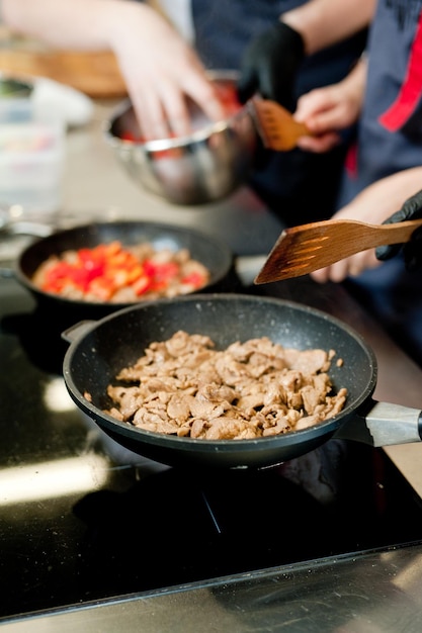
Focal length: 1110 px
the black glove near <272, 66> - width ... 11 centimetres
the wooden spatula near <276, 124>_width ... 5 centimetres
estimated 3D distance, the stainless steel bowl near <188, 156> to the frying pan with meat near <125, 237> ... 17 centimetres
point-to-point distance the wooden spatula near <276, 124>–the black glove near <272, 66> ... 13 centimetres
